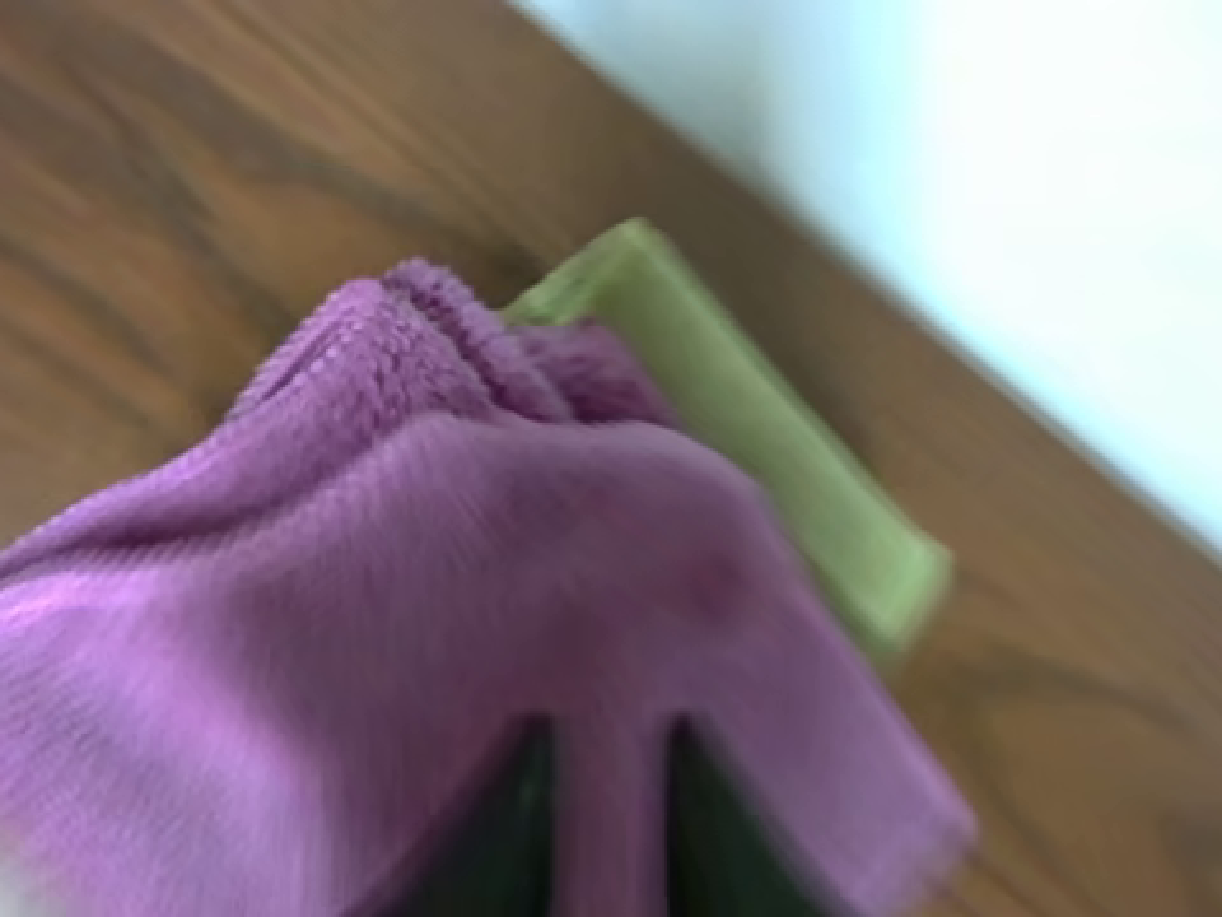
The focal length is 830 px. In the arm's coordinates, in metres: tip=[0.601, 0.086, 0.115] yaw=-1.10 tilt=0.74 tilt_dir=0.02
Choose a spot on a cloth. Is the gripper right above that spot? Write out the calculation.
Cloth: pixel (882, 571)
Spot straight below the gripper: (418, 684)
Error right in the picture ≈ 0.097 m
Error up in the picture ≈ 0.028 m
Picture right, in the arm's axes = (cos(yaw), sin(yaw)) = (cos(-1.10), sin(-1.10)) = (0.454, -0.891)
Picture up, in the arm's axes = (-sin(yaw), cos(yaw)) = (0.891, 0.454)
Move = error right × picture right + error up × picture up = 0.097 × (0.454, -0.891) + 0.028 × (0.891, 0.454) = (0.069, -0.074) m
Target = tip + move = (0.601, 0.086) + (0.069, -0.074) = (0.670, 0.012) m
Length of the move = √(0.069² + (-0.074)²) = 0.101 m
Lined up (within 0.02 m)? 0.101 ≥ 0.02, so no
